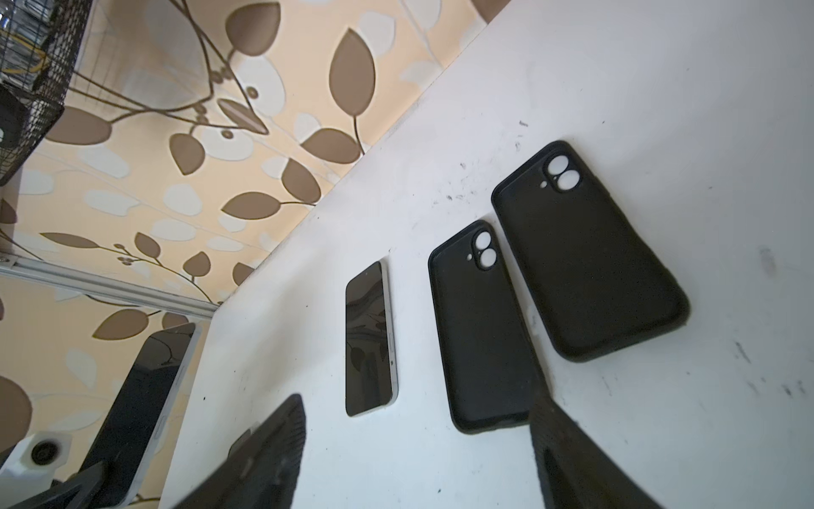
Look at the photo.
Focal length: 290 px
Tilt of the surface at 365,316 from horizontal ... 2 deg
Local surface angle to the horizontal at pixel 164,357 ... 40 deg
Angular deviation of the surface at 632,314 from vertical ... 88 deg
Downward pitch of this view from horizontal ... 39 deg
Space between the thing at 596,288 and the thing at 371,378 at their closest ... 13.7 centimetres
